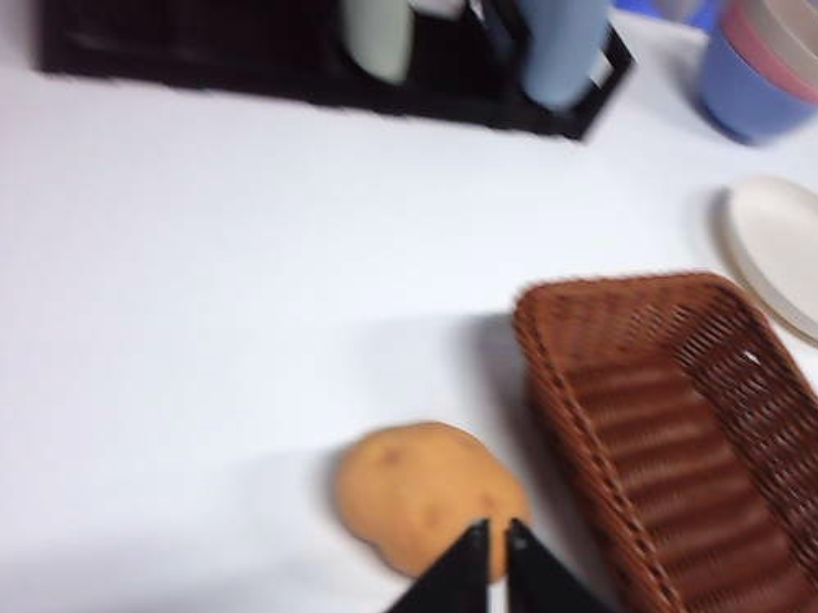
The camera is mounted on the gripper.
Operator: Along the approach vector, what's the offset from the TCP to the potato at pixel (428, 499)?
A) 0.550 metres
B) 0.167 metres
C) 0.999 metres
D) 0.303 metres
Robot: B)
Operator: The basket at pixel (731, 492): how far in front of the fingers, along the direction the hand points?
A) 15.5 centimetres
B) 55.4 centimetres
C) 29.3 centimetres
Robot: C)
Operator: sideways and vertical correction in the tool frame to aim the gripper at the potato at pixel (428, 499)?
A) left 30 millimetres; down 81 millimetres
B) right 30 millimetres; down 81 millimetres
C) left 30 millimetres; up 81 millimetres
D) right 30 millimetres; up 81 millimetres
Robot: A)
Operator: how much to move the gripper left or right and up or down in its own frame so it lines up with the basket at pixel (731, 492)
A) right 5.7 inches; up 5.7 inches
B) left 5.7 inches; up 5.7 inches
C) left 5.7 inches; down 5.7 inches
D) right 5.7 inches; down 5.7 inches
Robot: D)
